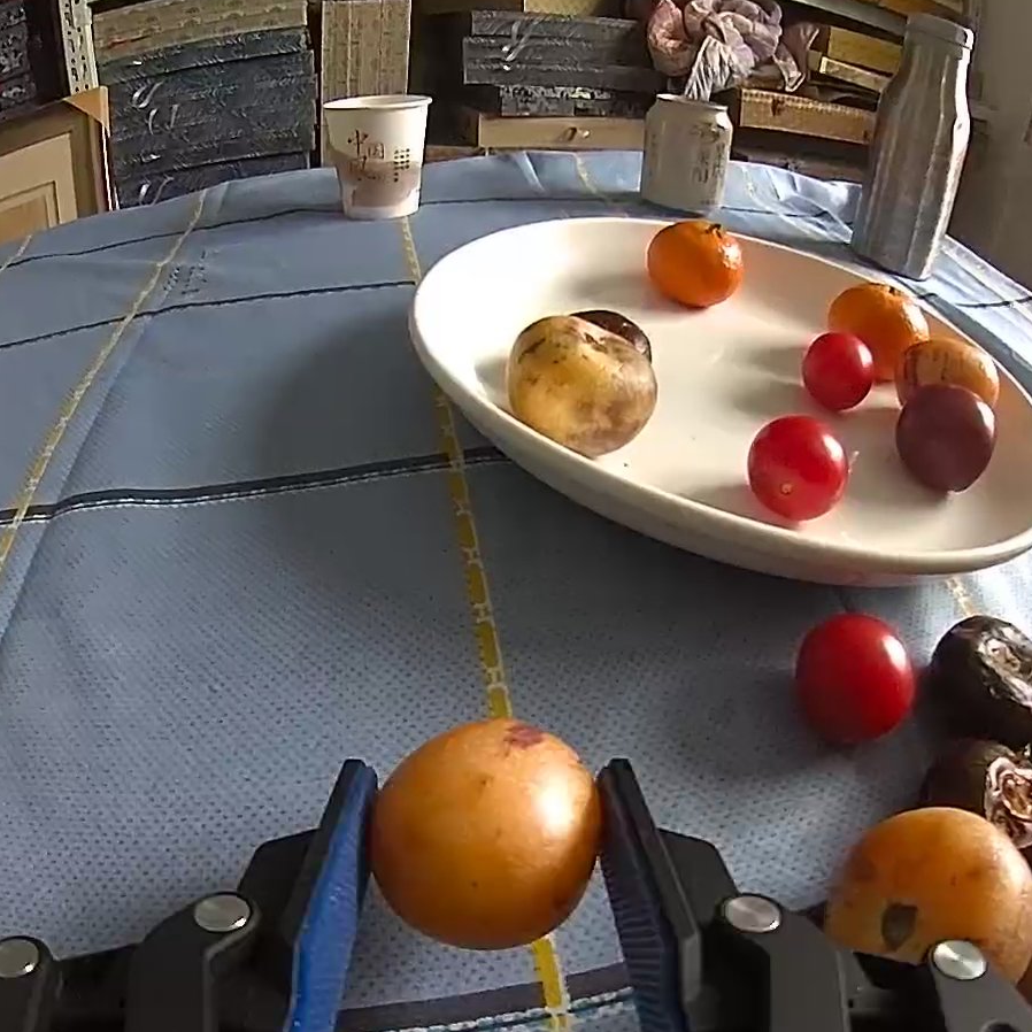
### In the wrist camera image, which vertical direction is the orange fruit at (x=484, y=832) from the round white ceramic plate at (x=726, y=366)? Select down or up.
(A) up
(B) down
(B)

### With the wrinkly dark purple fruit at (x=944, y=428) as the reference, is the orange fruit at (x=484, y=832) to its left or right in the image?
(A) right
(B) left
(B)

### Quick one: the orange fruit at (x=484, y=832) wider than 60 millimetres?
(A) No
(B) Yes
(A)

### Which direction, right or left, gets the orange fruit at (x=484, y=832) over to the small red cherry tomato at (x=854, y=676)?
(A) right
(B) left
(A)

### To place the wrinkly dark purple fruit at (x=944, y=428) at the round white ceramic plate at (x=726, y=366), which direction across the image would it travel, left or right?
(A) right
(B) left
(B)

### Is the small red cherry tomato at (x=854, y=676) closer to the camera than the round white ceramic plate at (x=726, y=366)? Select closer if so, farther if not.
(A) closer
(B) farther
(A)

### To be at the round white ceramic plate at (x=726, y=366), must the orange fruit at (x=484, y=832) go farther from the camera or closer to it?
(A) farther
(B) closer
(A)

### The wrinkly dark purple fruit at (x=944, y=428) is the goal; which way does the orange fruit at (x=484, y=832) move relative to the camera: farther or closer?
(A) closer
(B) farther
(B)

